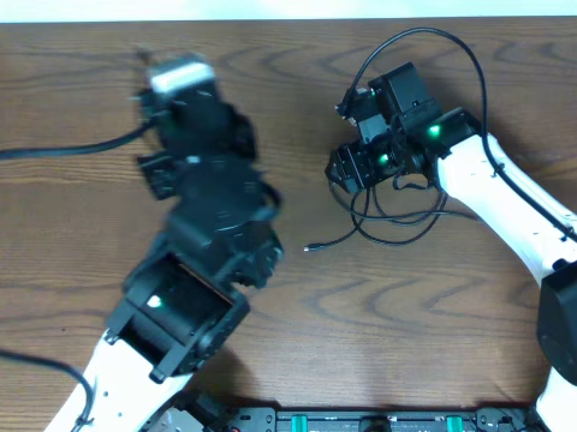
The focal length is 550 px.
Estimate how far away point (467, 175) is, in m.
0.554
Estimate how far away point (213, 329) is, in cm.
40.5
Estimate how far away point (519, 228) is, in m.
0.502
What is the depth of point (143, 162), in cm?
44.0
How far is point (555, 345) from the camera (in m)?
0.494
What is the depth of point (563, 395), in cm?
59.4
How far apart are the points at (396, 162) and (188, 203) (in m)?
0.406
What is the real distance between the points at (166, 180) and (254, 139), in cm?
8.3
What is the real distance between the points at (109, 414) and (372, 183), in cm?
45.7
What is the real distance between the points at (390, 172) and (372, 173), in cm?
2.7
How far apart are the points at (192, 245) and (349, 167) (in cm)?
43.3
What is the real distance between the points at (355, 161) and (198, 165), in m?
0.391
